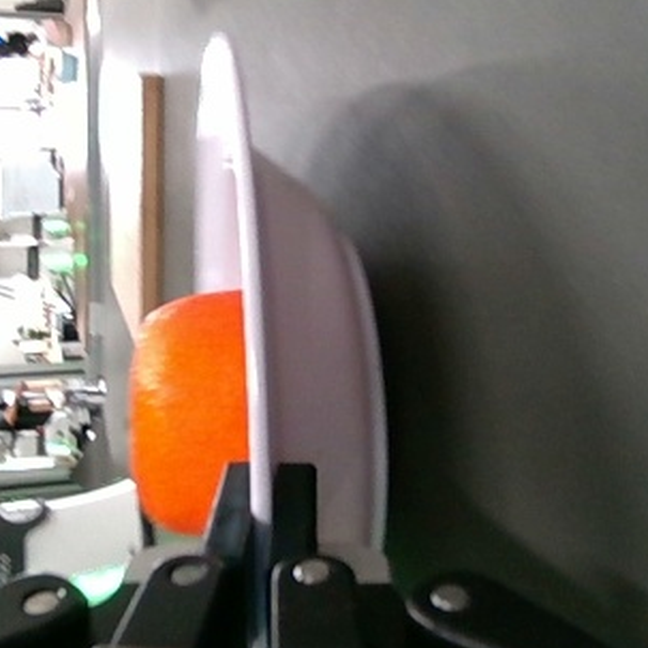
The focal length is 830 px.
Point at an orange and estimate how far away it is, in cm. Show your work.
Position in the image: (189, 405)
Endpoints: (183, 297), (193, 532)
Span in pixels = √((193 − 183)² + (532 − 297)²) = 235 px
Actual span ≈ 6.1 cm
Distance = focal length × actual span / span in pixels = 830 × 6.1 / 235 = 21.5 cm
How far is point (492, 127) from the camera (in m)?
0.175
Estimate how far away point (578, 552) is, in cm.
14.7
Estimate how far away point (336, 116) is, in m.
0.269
